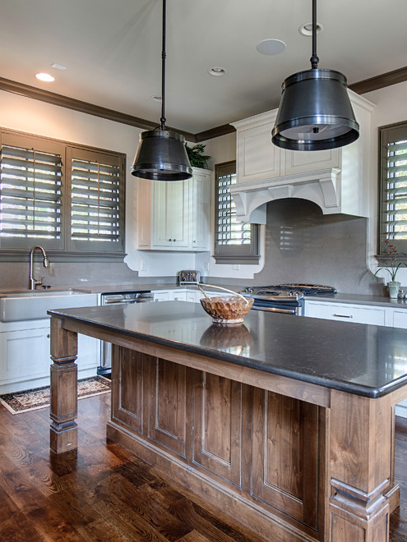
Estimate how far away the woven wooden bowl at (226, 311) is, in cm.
213.9
